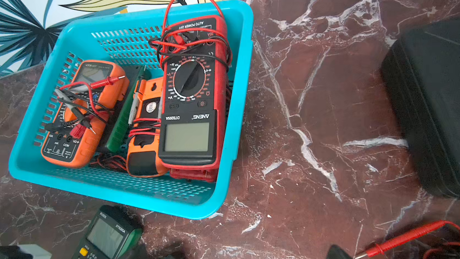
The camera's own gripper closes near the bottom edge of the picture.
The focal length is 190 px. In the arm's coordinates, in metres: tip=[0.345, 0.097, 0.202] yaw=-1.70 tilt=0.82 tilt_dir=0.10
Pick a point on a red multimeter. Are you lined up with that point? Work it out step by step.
Red multimeter: pixel (196, 54)
Going straight down, the gripper lands at: (265, 230)
Error right in the picture ≈ -0.067 m
Error up in the picture ≈ 0.195 m
Picture right, in the arm's axes = (cos(yaw), sin(yaw)) = (cos(-1.70), sin(-1.70)) = (-0.129, -0.992)
Picture up, in the arm's axes = (-sin(yaw), cos(yaw)) = (0.992, -0.129)
Move = error right × picture right + error up × picture up = -0.067 × (-0.129, -0.992) + 0.195 × (0.992, -0.129) = (0.202, 0.041) m
New position = tip + move = (0.345, 0.097) + (0.202, 0.041) = (0.547, 0.138) m
Length of the move = √(0.202² + 0.041²) = 0.206 m
Lined up (within 0.02 m)? 0.206 ≥ 0.02, so no
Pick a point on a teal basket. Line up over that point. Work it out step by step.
Teal basket: pixel (109, 38)
Going straight down, the gripper lands at: (265, 230)
Error right in the picture ≈ -0.257 m
Error up in the picture ≈ 0.298 m
Picture right, in the arm's axes = (cos(yaw), sin(yaw)) = (cos(-1.70), sin(-1.70)) = (-0.129, -0.992)
Picture up, in the arm's axes = (-sin(yaw), cos(yaw)) = (0.992, -0.129)
Move = error right × picture right + error up × picture up = -0.257 × (-0.129, -0.992) + 0.298 × (0.992, -0.129) = (0.329, 0.217) m
New position = tip + move = (0.345, 0.097) + (0.329, 0.217) = (0.674, 0.314) m
Length of the move = √(0.329² + 0.217²) = 0.394 m
Lined up to begin with (within 0.02 m)? 0.394 ≥ 0.02, so no
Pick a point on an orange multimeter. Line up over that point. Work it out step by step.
Orange multimeter: pixel (144, 162)
Going straight down, the gripper lands at: (265, 230)
Error right in the picture ≈ -0.178 m
Error up in the picture ≈ 0.090 m
Picture right, in the arm's axes = (cos(yaw), sin(yaw)) = (cos(-1.70), sin(-1.70)) = (-0.129, -0.992)
Picture up, in the arm's axes = (-sin(yaw), cos(yaw)) = (0.992, -0.129)
Move = error right × picture right + error up × picture up = -0.178 × (-0.129, -0.992) + 0.090 × (0.992, -0.129) = (0.112, 0.165) m
New position = tip + move = (0.345, 0.097) + (0.112, 0.165) = (0.457, 0.262) m
Length of the move = √(0.112² + 0.165²) = 0.199 m
Lined up to begin with (within 0.02 m)? 0.199 ≥ 0.02, so no
